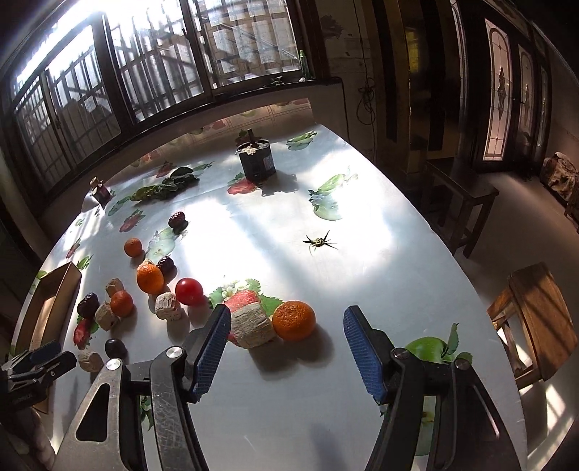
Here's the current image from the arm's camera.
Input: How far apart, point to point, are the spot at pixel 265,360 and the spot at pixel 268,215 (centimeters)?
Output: 19 cm.
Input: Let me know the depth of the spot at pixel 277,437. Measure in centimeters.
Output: 12 cm.
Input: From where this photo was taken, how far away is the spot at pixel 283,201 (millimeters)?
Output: 317 mm.
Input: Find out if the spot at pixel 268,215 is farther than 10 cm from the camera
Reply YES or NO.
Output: YES.
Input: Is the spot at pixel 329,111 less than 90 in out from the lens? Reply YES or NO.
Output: YES.
